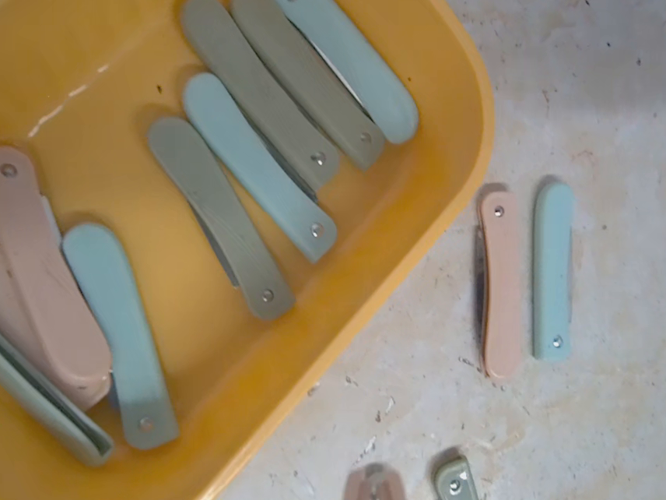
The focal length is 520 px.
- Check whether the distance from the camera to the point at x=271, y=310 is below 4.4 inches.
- no
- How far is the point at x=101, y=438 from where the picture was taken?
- about 8.6 inches
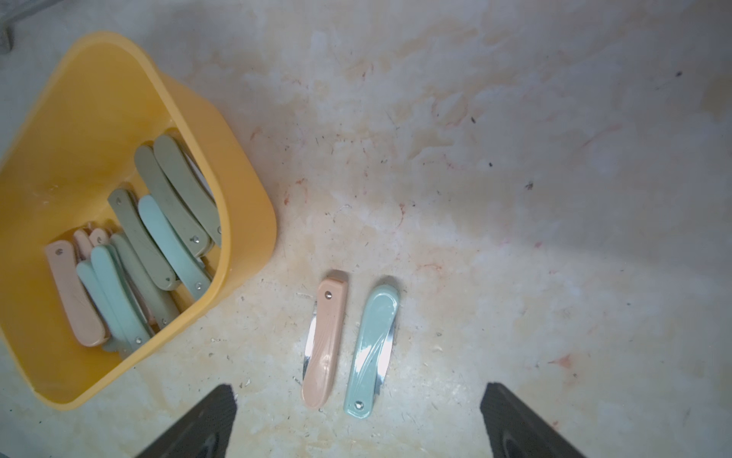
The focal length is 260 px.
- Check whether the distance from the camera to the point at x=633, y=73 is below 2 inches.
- no
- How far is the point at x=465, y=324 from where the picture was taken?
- about 6.7 inches
